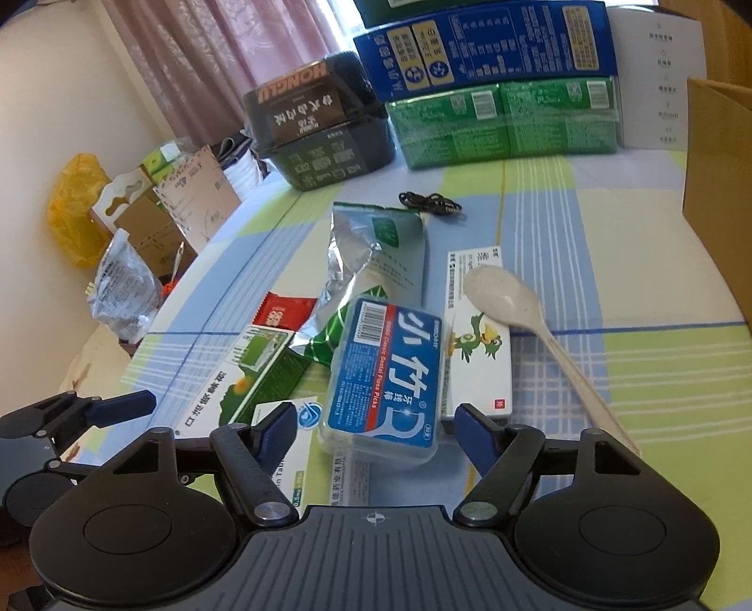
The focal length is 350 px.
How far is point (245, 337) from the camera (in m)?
0.26
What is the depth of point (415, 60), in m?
0.30
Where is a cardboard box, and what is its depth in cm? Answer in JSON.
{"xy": [499, 41], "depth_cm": 25.3}
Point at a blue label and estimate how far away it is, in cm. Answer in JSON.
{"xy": [387, 378], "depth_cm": 16.5}
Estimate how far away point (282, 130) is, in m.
0.39
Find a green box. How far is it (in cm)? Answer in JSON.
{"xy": [458, 126], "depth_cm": 33.9}
